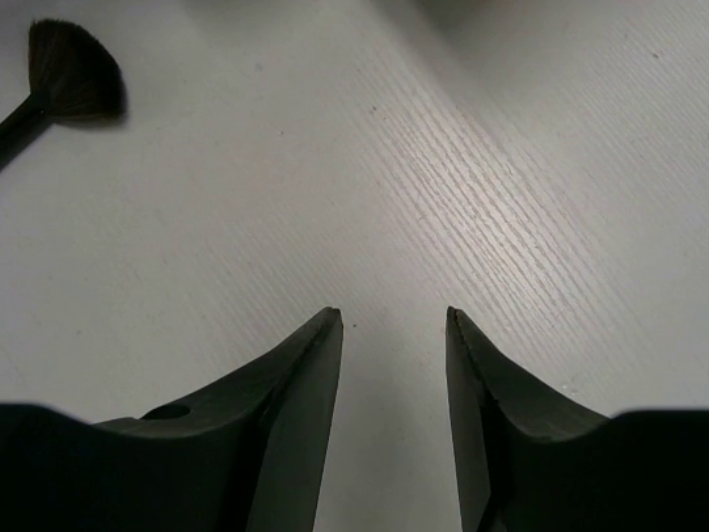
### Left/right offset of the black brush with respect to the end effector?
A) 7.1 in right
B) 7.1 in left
B)

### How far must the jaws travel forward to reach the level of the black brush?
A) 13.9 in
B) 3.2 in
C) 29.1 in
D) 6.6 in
D)

